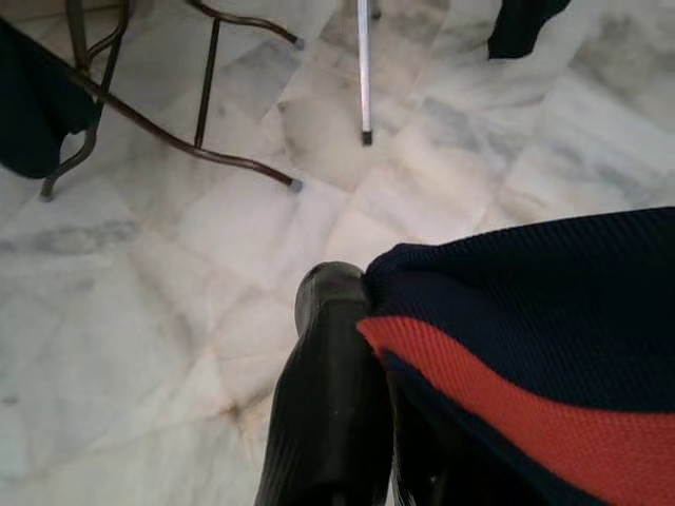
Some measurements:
1. How far is the spot at pixel (348, 269) from me, looking through this camera? Reply in plain English.
Measured from the camera, the spot at pixel (348, 269) is 3.5 inches away.
2. I want to know how far the spot at pixel (58, 263) is from the camera. Reply in plain English.
The camera depth at the spot at pixel (58, 263) is 37.9 inches.
3. From where this photo was taken, how far away is the spot at pixel (546, 137)? Reply in plain English.
From where the picture was taken, the spot at pixel (546, 137) is about 37.9 inches away.
4. Which one is farther, camera-wise: the spot at pixel (383, 148) or the spot at pixel (283, 388)? Reply in plain English.
Depth comparison of the spot at pixel (383, 148) and the spot at pixel (283, 388): the farther is the spot at pixel (383, 148).
5. What's the camera depth reading for the spot at pixel (71, 263)? Reply in plain English.
The spot at pixel (71, 263) sits 37.8 inches from the camera.
6. How far does the camera sit from the spot at pixel (377, 356)? Reply in plain English.
The spot at pixel (377, 356) is at a depth of 2.4 inches.
7. How far apart, point to point, are the spot at pixel (377, 356) and the spot at pixel (348, 269)? Reply in plain English.
A string stretched from the spot at pixel (377, 356) to the spot at pixel (348, 269) would measure 1.2 inches.
8. Any idea how far the spot at pixel (71, 263) is from the spot at pixel (58, 263)? Reply in plain English.
The spot at pixel (58, 263) lies at a distance from the spot at pixel (71, 263) of about 1.2 inches.
